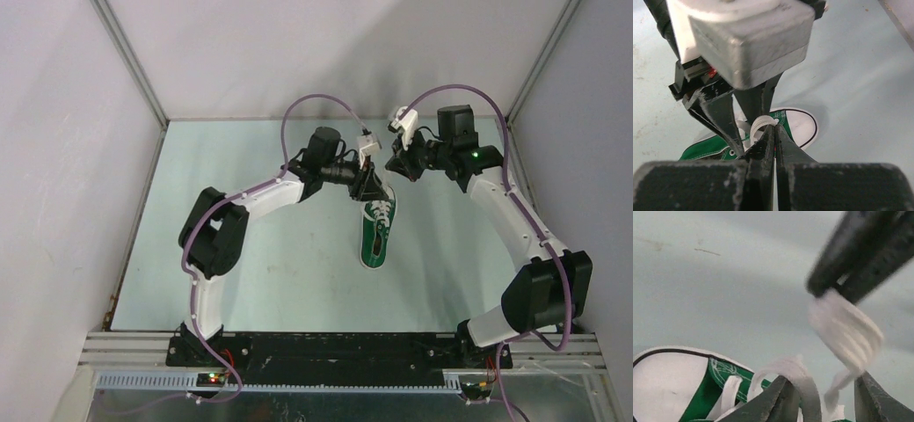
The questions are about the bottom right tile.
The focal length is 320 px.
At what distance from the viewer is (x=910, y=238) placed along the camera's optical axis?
0.058 meters

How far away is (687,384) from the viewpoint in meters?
0.249

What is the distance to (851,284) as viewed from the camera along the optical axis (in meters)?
0.070

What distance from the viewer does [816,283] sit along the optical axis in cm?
7.3

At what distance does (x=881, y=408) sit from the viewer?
0.094 metres

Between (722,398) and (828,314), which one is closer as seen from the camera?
(828,314)

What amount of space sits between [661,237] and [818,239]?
0.172 meters

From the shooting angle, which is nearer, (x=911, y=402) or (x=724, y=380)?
(x=911, y=402)

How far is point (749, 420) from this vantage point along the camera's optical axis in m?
0.092

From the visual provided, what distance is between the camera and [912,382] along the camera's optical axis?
33.3 centimetres

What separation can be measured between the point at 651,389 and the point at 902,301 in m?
0.289

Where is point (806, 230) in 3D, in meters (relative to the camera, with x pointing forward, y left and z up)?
(0.399, -0.042, 0.105)

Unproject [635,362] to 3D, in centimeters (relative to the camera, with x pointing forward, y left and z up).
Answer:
(25.7, 10.0, -3.4)

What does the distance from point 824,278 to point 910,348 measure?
320 mm

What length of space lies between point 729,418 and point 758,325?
23.5 cm

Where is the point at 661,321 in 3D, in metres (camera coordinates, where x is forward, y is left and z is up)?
(0.313, 0.099, -0.005)

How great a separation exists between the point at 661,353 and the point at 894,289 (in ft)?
0.890

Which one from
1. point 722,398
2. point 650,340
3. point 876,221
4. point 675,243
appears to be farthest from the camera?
point 675,243

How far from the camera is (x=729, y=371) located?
10.27 inches

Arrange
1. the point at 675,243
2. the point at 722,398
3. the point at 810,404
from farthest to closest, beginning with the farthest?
the point at 675,243, the point at 722,398, the point at 810,404

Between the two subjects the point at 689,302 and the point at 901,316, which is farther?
the point at 901,316

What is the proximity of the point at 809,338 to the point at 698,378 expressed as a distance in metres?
0.126

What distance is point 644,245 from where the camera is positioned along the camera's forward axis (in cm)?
34.6
